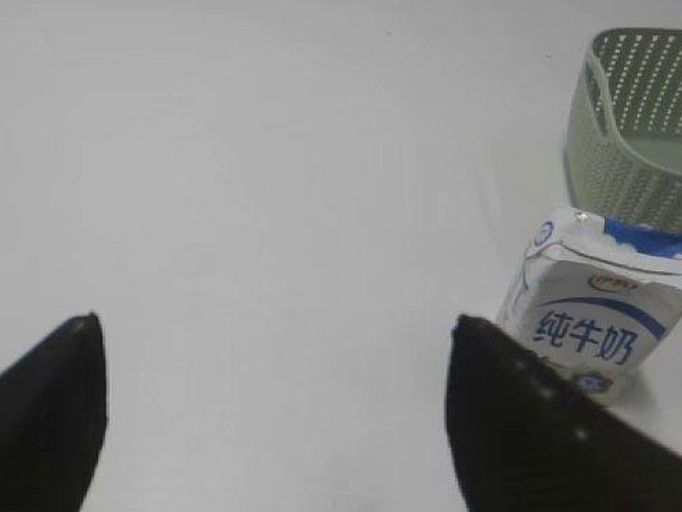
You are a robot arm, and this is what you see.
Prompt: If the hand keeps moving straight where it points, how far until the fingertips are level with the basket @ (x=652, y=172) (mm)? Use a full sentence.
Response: The forward distance from the fingertips along the gripper's axis to the basket @ (x=652, y=172) is 268 mm.

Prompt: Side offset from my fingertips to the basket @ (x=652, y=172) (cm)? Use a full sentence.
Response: In the left-right direction, the basket @ (x=652, y=172) is displaced from the claw by 21.7 cm right.

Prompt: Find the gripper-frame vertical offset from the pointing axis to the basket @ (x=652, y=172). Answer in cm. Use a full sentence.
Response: The up/down move of the end effector in its own frame that lines it up with the basket @ (x=652, y=172) is 5.6 cm down.

